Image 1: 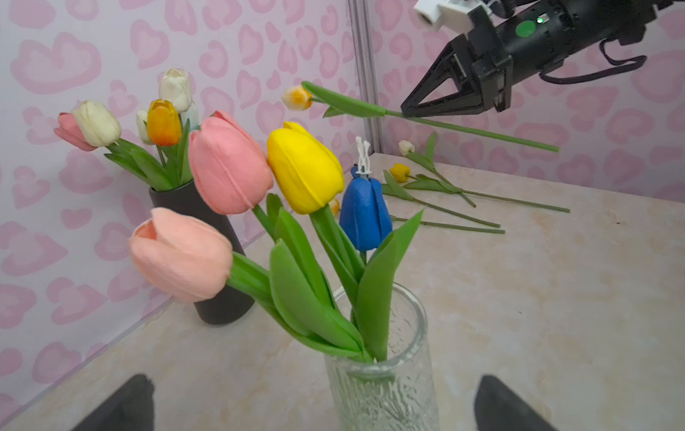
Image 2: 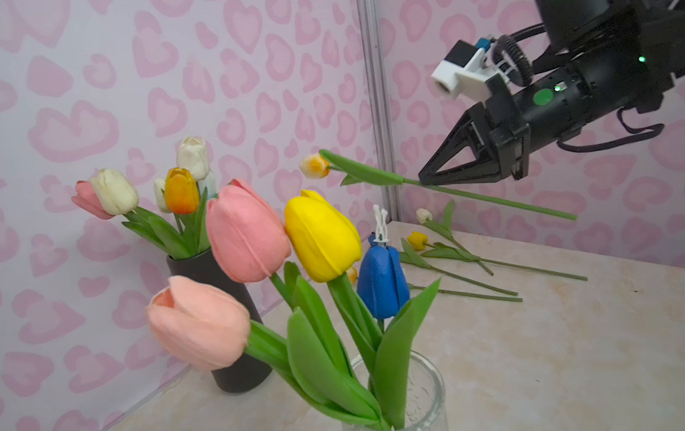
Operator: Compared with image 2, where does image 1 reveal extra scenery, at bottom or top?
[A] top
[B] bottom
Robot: B
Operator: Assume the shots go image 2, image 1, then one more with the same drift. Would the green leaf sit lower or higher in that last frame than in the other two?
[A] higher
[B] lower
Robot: A
